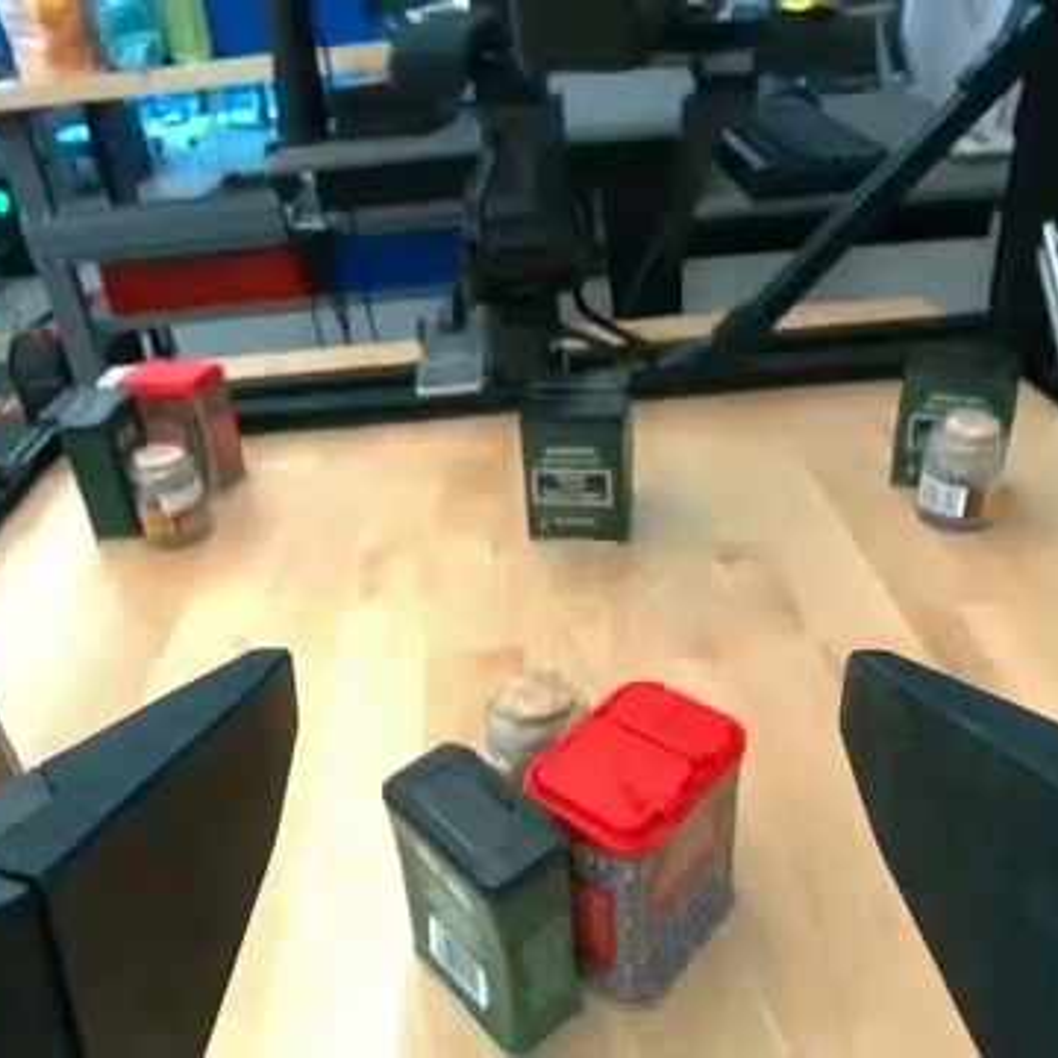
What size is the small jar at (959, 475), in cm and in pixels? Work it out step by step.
True size ≈ 6.5 cm
Edges: (950, 526), (973, 408)
Size in the image = √((973 - 950)² + (526 - 408)²) = 120 px
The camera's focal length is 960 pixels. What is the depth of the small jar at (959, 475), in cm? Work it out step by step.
Depth = focal length · true size / size in the image = 960 · 6.5 / 120 = 52.0 cm
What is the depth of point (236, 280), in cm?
234.1
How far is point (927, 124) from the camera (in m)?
0.631
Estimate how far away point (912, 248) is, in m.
0.956
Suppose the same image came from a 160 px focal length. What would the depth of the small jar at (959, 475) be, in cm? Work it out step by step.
Depth = focal length · true size / size in the image = 160 · 6.5 / 120 = 8.7 cm
